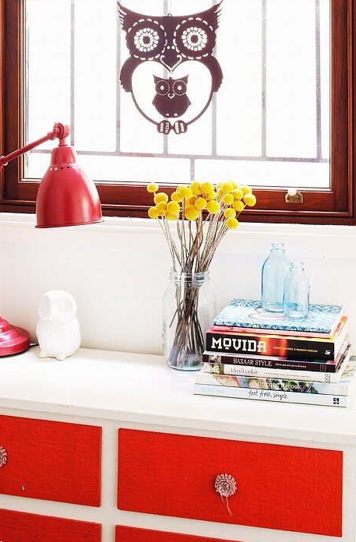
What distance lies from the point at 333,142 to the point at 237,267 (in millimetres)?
397

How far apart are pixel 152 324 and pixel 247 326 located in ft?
1.49

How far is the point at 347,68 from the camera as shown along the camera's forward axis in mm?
2323

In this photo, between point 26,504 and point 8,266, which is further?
point 8,266

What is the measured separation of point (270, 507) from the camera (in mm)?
1898

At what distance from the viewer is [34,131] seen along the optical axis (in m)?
2.59

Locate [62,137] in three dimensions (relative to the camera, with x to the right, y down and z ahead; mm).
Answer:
(-280, -324, 2236)

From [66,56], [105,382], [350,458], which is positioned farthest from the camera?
[66,56]

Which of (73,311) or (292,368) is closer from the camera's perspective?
(292,368)

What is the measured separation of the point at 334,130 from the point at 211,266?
1.52ft

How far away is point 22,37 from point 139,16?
13.3 inches

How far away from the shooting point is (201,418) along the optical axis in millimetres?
1916

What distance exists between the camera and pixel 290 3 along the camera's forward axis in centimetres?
238

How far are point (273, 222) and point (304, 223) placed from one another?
8cm

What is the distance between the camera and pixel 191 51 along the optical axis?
2438mm

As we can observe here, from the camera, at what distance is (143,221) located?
2446 mm

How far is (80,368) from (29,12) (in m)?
1.01

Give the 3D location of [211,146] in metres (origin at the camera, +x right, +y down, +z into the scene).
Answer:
(0.09, -0.33, 2.46)

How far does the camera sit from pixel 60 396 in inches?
80.6

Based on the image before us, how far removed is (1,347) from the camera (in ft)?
7.70

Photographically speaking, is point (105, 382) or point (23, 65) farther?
point (23, 65)

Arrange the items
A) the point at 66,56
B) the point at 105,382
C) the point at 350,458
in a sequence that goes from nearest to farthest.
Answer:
the point at 350,458 < the point at 105,382 < the point at 66,56

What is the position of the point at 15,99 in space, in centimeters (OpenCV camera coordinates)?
(-45, -48, 256)
